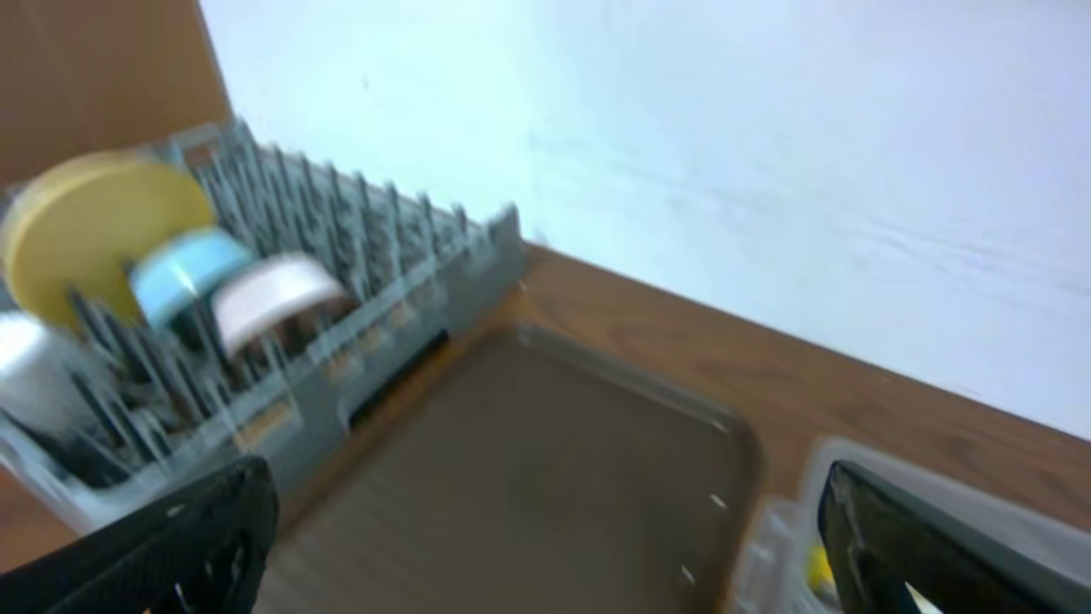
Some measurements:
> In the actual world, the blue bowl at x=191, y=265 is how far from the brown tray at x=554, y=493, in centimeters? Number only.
38
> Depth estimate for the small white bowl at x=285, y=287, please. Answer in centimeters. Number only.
46
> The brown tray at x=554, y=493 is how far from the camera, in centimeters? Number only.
45
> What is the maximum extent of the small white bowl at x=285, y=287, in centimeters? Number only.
10
